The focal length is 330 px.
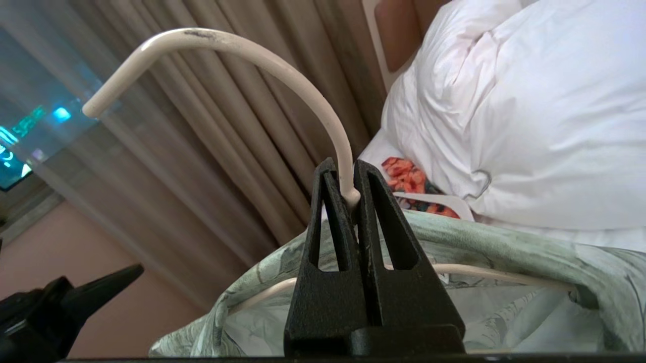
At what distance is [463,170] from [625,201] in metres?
0.346

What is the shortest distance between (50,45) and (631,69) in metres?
1.773

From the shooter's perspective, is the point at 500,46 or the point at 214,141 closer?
the point at 500,46

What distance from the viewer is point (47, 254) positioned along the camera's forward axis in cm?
131.3

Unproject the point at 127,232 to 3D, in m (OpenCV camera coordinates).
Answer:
(-0.912, 0.232, 1.496)

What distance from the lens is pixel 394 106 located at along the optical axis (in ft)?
4.039

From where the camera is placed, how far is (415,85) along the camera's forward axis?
44.87 inches

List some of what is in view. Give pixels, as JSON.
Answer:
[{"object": "thin cream wire hanger", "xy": [263, 53]}]

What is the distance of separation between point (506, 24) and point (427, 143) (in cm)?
38.2

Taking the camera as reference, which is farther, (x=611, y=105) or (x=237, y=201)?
(x=237, y=201)

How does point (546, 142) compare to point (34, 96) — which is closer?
point (546, 142)

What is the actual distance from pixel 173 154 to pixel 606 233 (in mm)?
1646

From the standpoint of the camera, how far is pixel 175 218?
1.633 meters

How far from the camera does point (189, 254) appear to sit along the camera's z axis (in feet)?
5.625

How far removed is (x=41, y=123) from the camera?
3.987 ft

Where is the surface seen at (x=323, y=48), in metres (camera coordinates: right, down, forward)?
(-0.003, -0.793, 1.903)

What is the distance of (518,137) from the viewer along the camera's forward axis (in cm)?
76.0

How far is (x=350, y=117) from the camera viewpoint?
2078 mm
